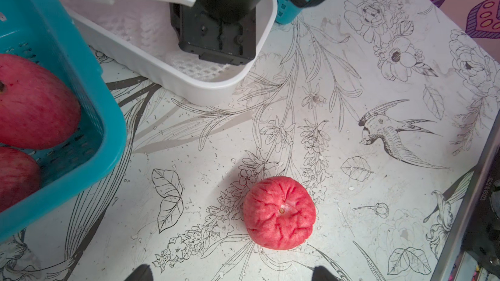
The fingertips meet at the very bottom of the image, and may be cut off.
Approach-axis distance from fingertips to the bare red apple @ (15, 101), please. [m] 0.098 m
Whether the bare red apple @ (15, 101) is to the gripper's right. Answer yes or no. no
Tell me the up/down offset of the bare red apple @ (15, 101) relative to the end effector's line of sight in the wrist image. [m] up: 0.056 m
